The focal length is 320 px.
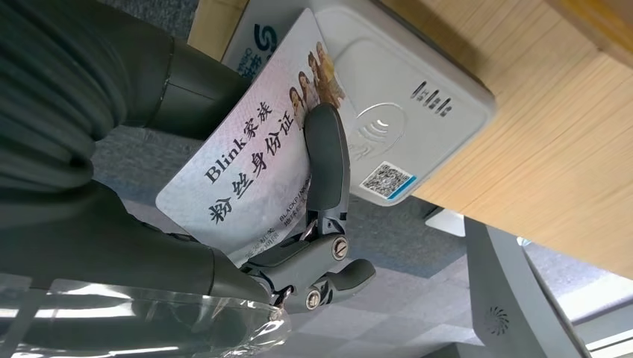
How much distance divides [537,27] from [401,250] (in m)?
1.641

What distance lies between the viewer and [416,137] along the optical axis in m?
0.162

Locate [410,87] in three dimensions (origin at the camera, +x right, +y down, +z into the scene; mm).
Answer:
(42, -43, 142)

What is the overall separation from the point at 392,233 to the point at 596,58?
1.464m

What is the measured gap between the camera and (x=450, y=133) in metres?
0.162

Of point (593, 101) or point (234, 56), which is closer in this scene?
point (234, 56)

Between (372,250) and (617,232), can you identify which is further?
(372,250)

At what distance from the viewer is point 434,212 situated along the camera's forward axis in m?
1.495

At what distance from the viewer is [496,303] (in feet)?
3.780

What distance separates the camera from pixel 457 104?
15.0 centimetres

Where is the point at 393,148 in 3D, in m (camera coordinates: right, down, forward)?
(0.040, -0.018, 0.166)

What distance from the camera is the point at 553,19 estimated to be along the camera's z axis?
0.156 metres

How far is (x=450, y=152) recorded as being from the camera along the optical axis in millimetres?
170

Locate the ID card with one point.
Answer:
(254,149)

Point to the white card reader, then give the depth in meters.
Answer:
(407, 105), 0.149 meters

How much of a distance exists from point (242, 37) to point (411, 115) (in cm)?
8.3

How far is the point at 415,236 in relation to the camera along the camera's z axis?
64.19 inches

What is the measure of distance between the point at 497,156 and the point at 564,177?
0.067 m

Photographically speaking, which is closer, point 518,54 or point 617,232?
point 518,54
